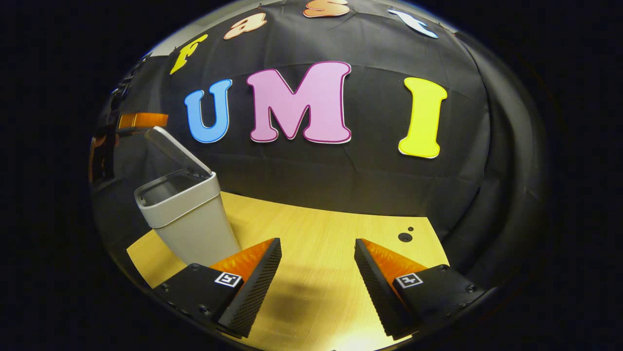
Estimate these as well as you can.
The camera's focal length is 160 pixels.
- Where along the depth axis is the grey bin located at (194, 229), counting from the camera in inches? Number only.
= 8.9
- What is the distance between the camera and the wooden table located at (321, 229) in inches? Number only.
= 21.0
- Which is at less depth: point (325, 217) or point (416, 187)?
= point (416, 187)
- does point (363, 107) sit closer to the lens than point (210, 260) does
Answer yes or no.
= no
